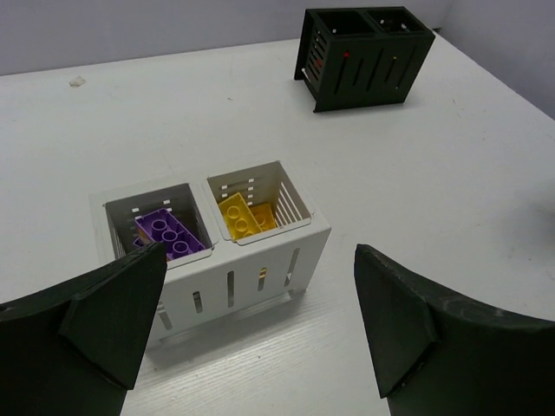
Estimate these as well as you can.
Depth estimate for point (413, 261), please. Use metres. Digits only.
0.440
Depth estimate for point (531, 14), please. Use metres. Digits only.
0.706
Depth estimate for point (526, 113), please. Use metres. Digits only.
0.668
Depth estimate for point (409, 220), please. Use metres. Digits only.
0.479
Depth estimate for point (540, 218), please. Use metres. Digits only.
0.503
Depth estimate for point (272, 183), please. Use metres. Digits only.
0.361
